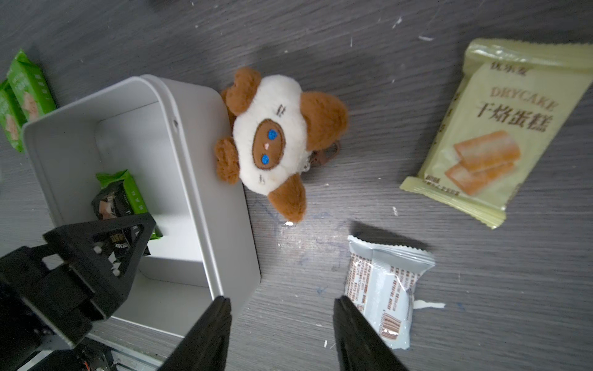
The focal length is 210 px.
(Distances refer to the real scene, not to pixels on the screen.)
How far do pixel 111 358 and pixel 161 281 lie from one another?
0.26 metres

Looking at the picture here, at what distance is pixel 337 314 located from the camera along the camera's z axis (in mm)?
82

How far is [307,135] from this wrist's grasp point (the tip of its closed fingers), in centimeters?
8.2

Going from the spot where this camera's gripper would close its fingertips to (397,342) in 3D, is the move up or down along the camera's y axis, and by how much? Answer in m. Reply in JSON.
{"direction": "down", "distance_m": 0.059}

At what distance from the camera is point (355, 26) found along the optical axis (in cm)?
12.8

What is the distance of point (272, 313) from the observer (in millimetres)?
216

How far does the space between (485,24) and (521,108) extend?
4.5cm

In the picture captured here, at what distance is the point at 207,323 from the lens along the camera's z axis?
0.08 meters

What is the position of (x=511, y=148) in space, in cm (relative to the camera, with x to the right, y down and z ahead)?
(11.4, -1.8, 10.5)

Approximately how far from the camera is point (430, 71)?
0.394 ft

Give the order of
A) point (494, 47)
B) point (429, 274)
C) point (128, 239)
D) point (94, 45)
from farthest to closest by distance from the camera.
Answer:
point (94, 45) > point (128, 239) > point (429, 274) > point (494, 47)

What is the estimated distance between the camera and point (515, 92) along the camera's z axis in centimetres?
10.1

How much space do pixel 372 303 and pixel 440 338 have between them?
6.0cm

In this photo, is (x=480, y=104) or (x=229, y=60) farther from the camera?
(x=229, y=60)

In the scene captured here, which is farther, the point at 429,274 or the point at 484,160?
the point at 429,274

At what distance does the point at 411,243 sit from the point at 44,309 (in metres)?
0.24

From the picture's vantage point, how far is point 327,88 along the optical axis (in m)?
0.14

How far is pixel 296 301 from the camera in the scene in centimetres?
19.9

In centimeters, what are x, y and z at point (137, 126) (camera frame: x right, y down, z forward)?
(-15.0, -5.6, 20.7)

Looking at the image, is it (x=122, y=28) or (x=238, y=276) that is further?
(x=122, y=28)

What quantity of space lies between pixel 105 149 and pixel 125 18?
12.3 centimetres

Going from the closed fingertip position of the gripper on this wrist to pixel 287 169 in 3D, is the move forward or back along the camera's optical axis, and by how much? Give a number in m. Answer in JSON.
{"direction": "forward", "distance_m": 0.035}

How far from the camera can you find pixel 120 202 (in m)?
0.21

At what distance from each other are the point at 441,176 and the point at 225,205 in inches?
5.50

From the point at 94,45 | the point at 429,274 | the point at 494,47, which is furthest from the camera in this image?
the point at 94,45

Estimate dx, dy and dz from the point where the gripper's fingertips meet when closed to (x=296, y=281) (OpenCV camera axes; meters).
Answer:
(0.007, 0.032, 0.098)

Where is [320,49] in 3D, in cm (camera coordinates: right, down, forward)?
(2.1, -8.5, 13.8)
